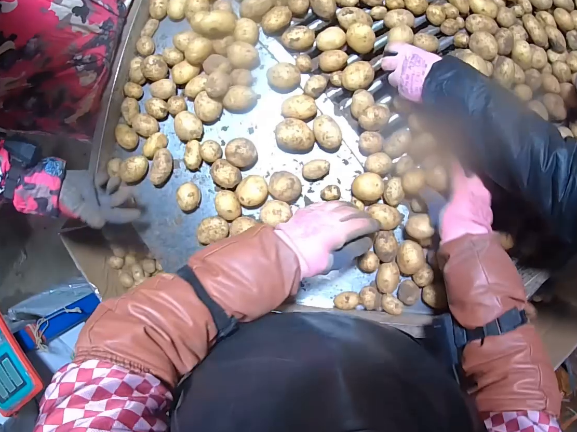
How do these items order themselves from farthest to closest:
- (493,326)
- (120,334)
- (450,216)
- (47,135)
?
(47,135) → (450,216) → (493,326) → (120,334)

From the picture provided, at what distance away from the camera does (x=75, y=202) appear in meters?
0.424

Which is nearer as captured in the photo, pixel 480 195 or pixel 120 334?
pixel 120 334

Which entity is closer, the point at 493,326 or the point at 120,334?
the point at 120,334

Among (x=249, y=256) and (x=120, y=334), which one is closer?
(x=120, y=334)

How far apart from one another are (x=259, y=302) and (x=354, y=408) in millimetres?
193

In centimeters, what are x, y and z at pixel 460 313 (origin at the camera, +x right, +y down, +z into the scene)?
(22.5, 12.1, 35.6)

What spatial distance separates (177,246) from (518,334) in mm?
578

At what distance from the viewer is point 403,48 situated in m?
0.414

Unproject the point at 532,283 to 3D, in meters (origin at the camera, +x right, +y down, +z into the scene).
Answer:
(0.457, 0.111, 0.456)

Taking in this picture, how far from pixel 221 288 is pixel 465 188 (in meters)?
0.354

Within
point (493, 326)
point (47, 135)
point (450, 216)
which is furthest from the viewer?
point (47, 135)

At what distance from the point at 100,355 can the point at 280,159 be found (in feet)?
1.365

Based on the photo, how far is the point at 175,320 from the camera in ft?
0.980

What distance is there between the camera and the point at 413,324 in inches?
19.48

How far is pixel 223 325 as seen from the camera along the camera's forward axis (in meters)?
0.357

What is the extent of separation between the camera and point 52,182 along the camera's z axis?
15.90 inches

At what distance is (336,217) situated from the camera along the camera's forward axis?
405mm

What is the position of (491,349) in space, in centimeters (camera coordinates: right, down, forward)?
(24.6, 15.1, 30.1)

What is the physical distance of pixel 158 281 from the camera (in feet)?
1.068

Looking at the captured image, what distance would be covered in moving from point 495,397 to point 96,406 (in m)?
0.393

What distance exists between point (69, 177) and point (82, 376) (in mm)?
398

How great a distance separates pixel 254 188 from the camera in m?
0.521
